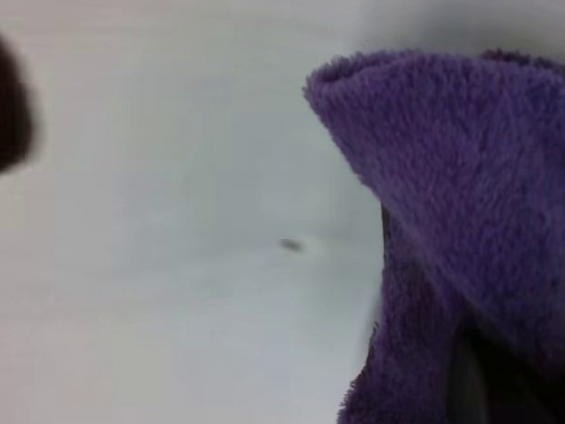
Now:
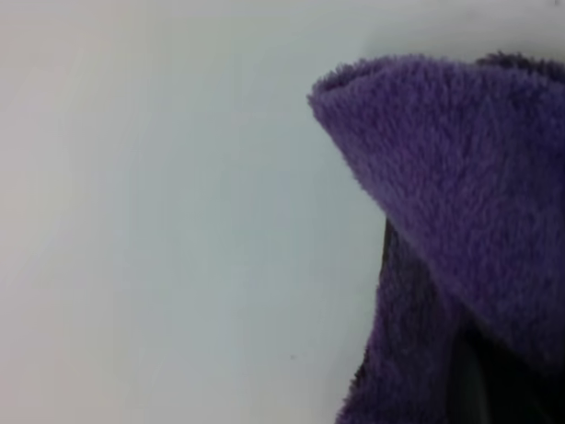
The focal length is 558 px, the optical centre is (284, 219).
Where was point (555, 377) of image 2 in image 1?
on the gripper
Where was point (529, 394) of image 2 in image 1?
on the gripper
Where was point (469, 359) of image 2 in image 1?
on the gripper
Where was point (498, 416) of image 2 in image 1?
on the gripper
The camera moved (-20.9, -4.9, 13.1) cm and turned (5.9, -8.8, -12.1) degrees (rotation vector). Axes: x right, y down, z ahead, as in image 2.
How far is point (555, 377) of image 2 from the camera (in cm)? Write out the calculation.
Same point in image 1: it moves with the camera, so can't triangulate
Estimated depth ≈ 11.3 cm
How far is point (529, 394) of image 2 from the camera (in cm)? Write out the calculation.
Same point in image 1: it moves with the camera, so can't triangulate
Estimated depth ≈ 9.8 cm
